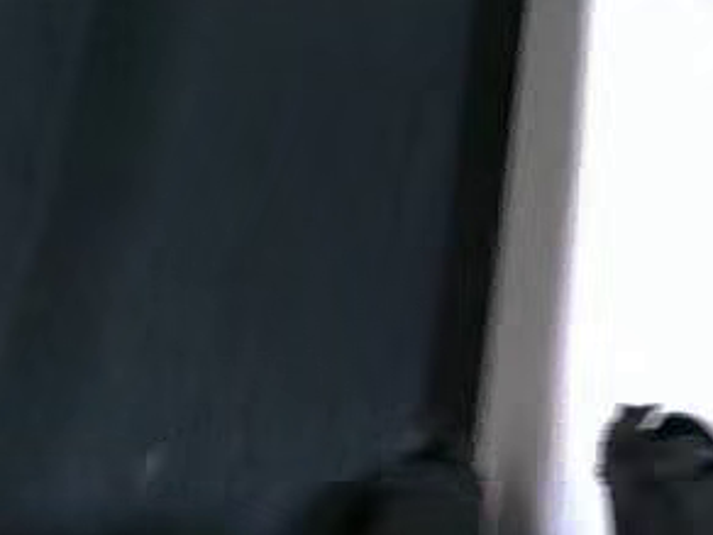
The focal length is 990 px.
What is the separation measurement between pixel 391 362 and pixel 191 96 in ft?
0.14

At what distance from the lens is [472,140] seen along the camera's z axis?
0.15 meters

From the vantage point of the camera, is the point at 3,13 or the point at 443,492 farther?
the point at 3,13

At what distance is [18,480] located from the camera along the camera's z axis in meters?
0.10

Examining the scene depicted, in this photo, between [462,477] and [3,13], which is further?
[3,13]

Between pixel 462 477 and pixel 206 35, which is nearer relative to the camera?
pixel 462 477

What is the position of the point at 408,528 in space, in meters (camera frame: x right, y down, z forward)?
(0.004, 0.022, 0.082)

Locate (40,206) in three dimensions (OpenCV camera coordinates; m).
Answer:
(-0.038, -0.007, 0.125)

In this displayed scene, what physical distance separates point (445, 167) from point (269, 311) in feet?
0.11

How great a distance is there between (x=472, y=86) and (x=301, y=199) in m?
0.03

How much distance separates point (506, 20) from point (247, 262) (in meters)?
0.06

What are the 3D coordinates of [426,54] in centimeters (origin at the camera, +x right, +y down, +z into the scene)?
(1.1, -3.1, 14.9)

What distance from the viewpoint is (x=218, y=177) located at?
13.2cm

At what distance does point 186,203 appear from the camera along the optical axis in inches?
5.10

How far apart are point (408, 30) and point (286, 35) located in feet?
0.06

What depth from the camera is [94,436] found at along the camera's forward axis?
0.351 ft

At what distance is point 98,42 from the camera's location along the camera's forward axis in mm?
137

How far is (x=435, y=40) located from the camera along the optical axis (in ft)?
0.50

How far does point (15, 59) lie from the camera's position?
133mm

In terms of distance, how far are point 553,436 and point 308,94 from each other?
6.6 cm

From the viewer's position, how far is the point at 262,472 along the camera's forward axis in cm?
11.2
